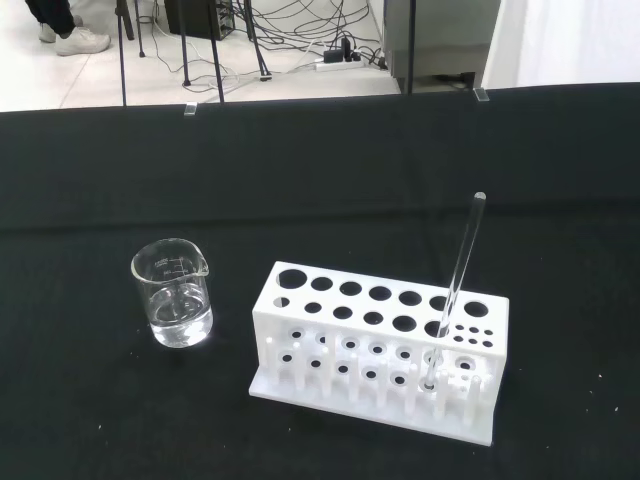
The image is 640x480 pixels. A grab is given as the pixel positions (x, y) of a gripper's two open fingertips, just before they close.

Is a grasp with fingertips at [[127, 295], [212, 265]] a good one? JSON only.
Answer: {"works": true}

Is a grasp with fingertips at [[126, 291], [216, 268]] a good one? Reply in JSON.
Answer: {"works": true}

